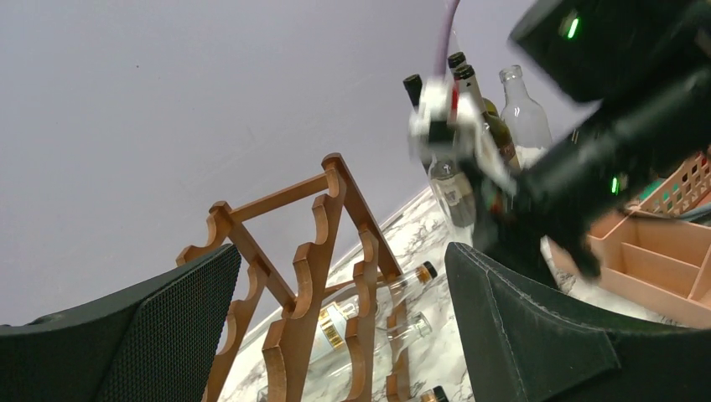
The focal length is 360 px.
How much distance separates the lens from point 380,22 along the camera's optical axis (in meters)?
0.740

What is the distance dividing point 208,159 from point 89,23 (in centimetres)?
24.1

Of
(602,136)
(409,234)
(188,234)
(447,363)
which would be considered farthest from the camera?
(409,234)

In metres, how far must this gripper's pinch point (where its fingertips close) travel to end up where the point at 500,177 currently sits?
0.130

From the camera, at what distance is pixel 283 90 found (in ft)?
2.169

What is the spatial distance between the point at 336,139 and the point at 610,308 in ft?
1.744

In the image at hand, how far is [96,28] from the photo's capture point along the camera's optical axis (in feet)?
1.639

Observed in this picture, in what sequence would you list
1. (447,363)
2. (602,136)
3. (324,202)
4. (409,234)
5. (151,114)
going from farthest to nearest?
(409,234), (151,114), (447,363), (324,202), (602,136)

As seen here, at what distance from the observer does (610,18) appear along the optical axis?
17.6 centimetres

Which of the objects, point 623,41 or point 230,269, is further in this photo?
point 623,41

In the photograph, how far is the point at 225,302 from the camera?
135mm

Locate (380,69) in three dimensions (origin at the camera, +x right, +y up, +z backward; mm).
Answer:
(45, 286, -760)

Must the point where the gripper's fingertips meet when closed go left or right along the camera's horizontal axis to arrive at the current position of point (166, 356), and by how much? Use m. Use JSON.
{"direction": "left", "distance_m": 0.042}

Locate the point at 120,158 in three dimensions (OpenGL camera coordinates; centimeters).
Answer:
(-36.3, 7.1, -54.7)

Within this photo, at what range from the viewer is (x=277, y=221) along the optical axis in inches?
27.95

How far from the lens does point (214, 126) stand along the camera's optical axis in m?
0.611

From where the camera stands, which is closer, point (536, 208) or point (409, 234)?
point (536, 208)

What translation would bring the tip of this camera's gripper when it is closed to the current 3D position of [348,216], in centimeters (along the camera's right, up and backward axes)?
(-1.6, -0.6, -64.4)

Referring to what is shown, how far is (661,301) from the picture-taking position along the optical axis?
393 mm

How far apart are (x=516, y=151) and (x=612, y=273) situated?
0.716 ft

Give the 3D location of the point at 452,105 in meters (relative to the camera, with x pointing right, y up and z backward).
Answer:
(0.055, 0.059, -0.214)

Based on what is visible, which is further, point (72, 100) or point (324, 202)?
point (72, 100)

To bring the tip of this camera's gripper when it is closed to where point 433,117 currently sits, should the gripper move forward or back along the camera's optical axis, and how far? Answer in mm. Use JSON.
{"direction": "forward", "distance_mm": 65}

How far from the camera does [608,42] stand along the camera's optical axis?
18.1 cm

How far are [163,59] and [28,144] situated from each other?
214 mm

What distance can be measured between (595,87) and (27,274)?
70.9 centimetres

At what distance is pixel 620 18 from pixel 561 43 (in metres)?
0.026
